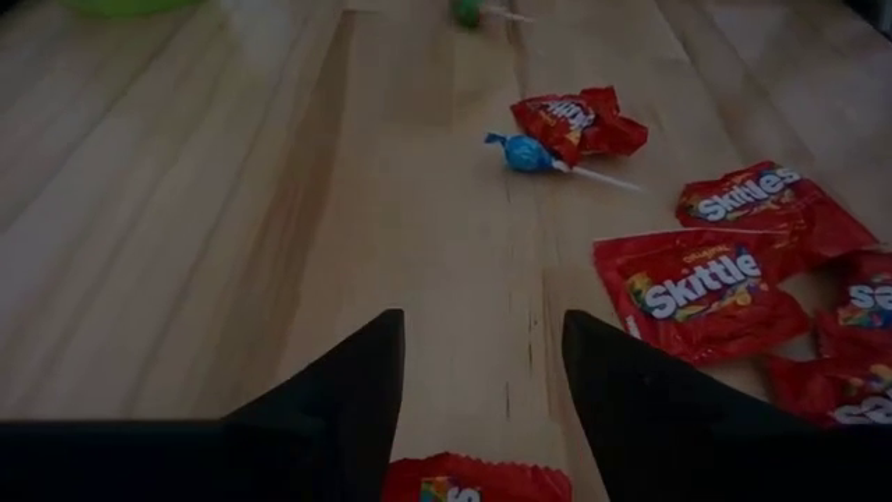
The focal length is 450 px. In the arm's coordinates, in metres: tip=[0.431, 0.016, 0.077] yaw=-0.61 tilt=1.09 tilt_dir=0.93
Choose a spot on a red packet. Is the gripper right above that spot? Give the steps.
Red packet: pixel (467, 478)
Spot straight below the gripper: (467, 444)
Error right in the image ~ -0.001 m
Error up in the image ~ -0.014 m
Image right, in the arm's axes = (cos(yaw), sin(yaw)) = (cos(-0.61), sin(-0.61)) = (0.820, -0.573)
Image up, in the arm's axes = (-sin(yaw), cos(yaw)) = (0.573, 0.820)
Move = error right * image right + error up * image up = -0.001 * (0.820, -0.573) + (-0.014) * (0.573, 0.820) = (-0.009, -0.011) m
Target = tip + move = (0.431, 0.016) + (-0.009, -0.011) = (0.422, 0.005) m
Distance to move = sqrt((-0.009)**2 + (-0.011)**2) = 0.014 m
Lined up (within 0.02 m)? 0.014 < 0.02, so yes
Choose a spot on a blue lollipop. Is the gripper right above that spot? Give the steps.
Blue lollipop: pixel (527, 154)
Spot straight below the gripper: (467, 444)
Error right in the image ~ 0.034 m
Error up in the image ~ 0.150 m
Image right, in the arm's axes = (cos(yaw), sin(yaw)) = (cos(-0.61), sin(-0.61)) = (0.820, -0.573)
Image up, in the arm's axes = (-sin(yaw), cos(yaw)) = (0.573, 0.820)
Move = error right * image right + error up * image up = 0.034 * (0.820, -0.573) + 0.150 * (0.573, 0.820) = (0.114, 0.104) m
Target = tip + move = (0.431, 0.016) + (0.114, 0.104) = (0.545, 0.120) m
Distance to move = sqrt(0.114**2 + 0.104**2) = 0.154 m
Lined up (within 0.02 m)? 0.154 >= 0.02, so no
